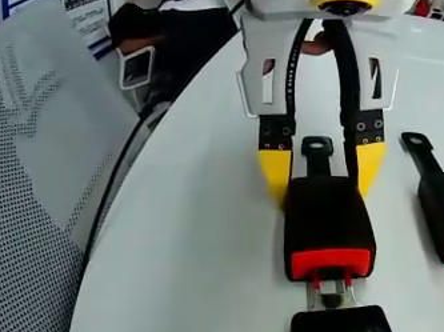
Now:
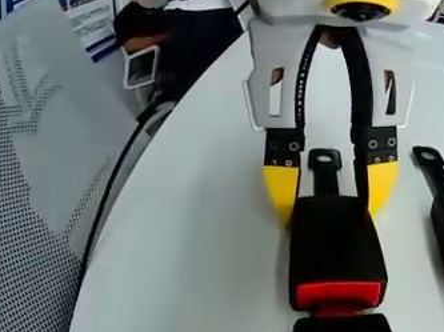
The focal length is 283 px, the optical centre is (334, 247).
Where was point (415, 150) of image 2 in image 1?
[403, 135]
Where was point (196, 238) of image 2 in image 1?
[197, 219]
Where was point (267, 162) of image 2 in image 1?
[261, 146]
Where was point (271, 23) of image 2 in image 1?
[263, 19]
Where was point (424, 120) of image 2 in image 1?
[414, 109]
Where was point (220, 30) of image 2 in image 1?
[215, 29]
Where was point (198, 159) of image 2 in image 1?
[197, 149]
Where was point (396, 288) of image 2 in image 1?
[386, 261]
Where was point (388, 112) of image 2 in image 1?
[374, 96]
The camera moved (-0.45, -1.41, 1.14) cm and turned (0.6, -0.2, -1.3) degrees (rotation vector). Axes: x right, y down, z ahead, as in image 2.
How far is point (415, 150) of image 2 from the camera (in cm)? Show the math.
Match in image 1: (403, 135)
Lens distortion: too large to triangulate
Depth by eye ~ 24.9 cm
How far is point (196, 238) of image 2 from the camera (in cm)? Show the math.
Match in image 1: (197, 219)
Lens distortion: too large to triangulate
Depth by eye ~ 17.9 cm
